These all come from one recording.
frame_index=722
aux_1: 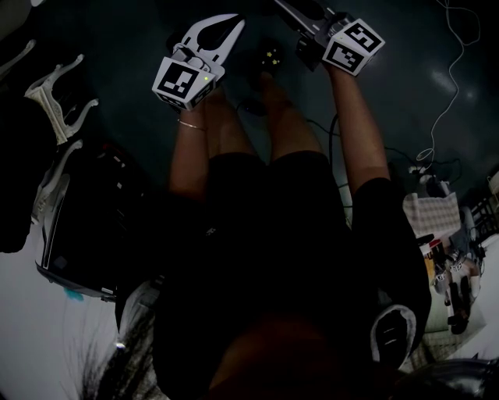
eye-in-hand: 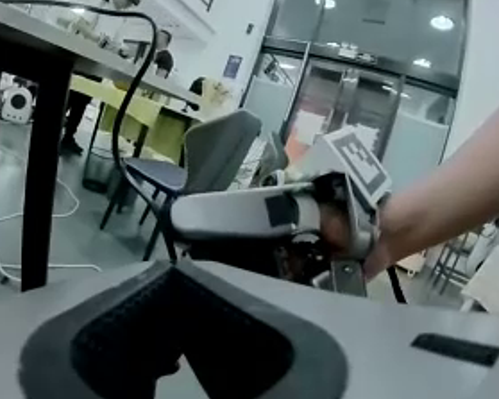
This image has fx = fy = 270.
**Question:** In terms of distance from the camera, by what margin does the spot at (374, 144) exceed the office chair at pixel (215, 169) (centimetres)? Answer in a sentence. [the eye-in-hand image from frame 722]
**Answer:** The front-to-back separation from the office chair at pixel (215, 169) back to the spot at (374, 144) is 317 centimetres.

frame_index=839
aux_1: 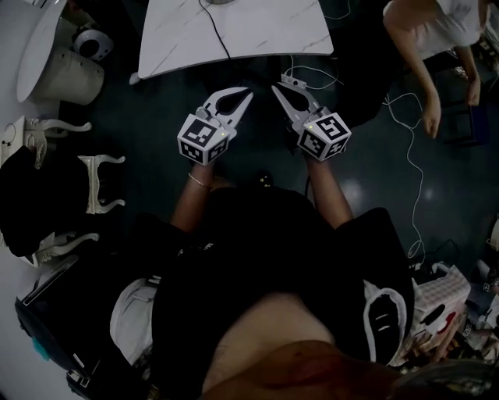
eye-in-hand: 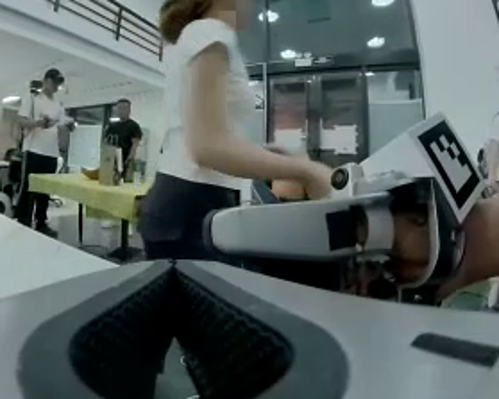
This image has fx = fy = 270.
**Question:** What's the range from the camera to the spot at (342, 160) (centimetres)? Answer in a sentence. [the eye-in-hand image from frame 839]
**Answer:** Along the camera's viewing axis, the spot at (342, 160) is 446 centimetres out.

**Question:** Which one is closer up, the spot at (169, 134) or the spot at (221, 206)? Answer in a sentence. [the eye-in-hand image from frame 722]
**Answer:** Comparing the spot at (169, 134) and the spot at (221, 206), the smaller distance from the camera belongs to the spot at (221, 206).

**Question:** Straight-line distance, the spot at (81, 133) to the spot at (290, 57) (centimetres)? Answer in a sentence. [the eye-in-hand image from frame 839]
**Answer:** From the spot at (81, 133) to the spot at (290, 57) it is 526 centimetres.

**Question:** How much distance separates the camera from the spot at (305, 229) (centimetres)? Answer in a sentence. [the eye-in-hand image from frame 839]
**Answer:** The spot at (305, 229) appears at a camera distance of 15 centimetres.

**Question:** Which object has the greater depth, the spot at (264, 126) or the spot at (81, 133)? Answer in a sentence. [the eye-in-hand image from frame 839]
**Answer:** Between the spot at (264, 126) and the spot at (81, 133), the one lying at greater depth is the spot at (81, 133).

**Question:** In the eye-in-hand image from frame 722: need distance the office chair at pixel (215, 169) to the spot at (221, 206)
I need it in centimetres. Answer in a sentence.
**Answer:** From the office chair at pixel (215, 169) to the spot at (221, 206) it is 100 centimetres.

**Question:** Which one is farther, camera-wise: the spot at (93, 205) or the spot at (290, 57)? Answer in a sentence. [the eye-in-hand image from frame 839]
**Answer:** Of the spot at (93, 205) and the spot at (290, 57), the more remote from the camera is the spot at (290, 57).

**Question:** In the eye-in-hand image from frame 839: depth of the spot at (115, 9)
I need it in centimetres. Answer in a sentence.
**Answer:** Along the camera's viewing axis, the spot at (115, 9) is 348 centimetres out.

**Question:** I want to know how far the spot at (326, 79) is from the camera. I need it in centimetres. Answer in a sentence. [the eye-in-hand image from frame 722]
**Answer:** The distance from the camera to the spot at (326, 79) is 446 centimetres.

